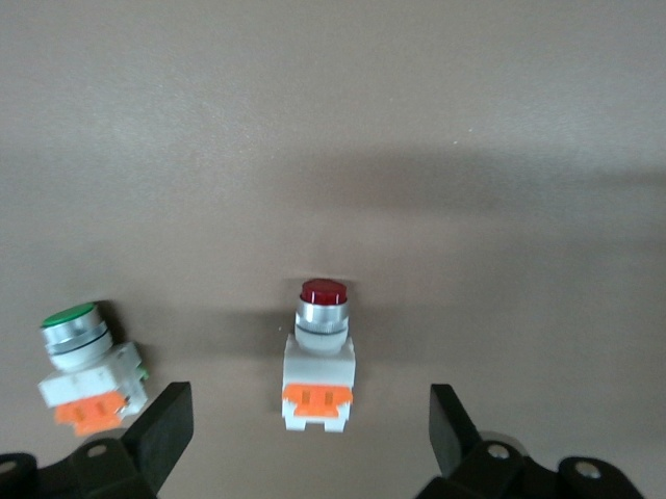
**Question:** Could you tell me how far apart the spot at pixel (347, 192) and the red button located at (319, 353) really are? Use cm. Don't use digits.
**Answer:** Eight centimetres

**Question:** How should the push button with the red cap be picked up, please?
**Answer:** Grip it gently by the sides of its white body and avoid pressing the cap.

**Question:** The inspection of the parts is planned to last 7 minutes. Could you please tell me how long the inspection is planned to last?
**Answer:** The inspection is planned to last 7 minutes.

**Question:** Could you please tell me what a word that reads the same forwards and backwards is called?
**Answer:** It is called a palindrome.

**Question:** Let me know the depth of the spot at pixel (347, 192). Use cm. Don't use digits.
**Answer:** Twenty-one centimetres

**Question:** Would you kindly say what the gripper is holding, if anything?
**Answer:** The gripper does not appear to be holding anything, as its jaws are open.

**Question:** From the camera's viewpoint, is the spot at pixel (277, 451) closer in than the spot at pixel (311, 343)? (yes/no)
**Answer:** No

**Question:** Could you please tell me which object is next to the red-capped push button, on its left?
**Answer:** The green-capped push button.

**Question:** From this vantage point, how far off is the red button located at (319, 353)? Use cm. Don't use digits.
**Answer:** Twenty-one centimetres

